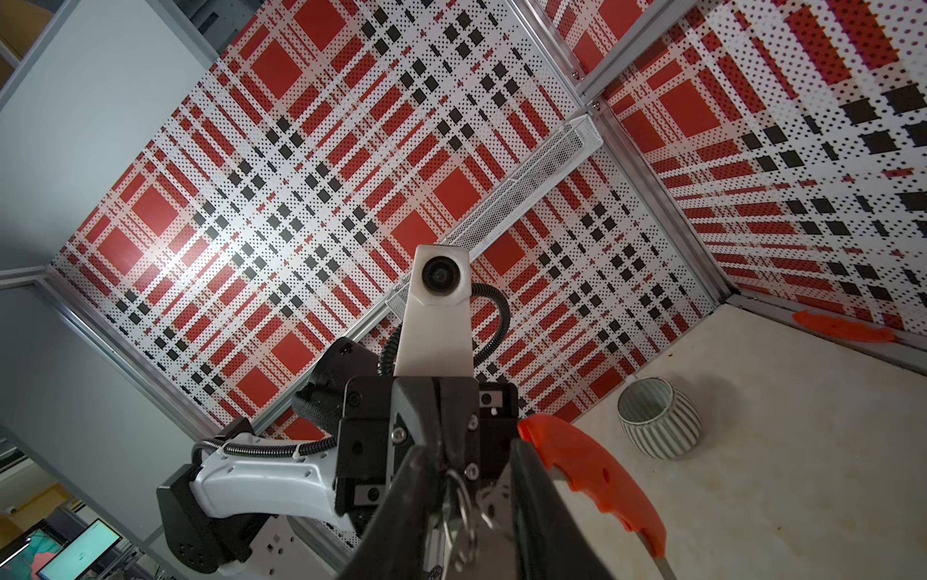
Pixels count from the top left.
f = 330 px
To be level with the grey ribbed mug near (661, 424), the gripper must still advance 0.25 metres.
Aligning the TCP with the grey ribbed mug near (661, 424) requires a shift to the right.
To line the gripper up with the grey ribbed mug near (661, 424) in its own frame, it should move 0.26 metres to the right and 0.27 metres down.
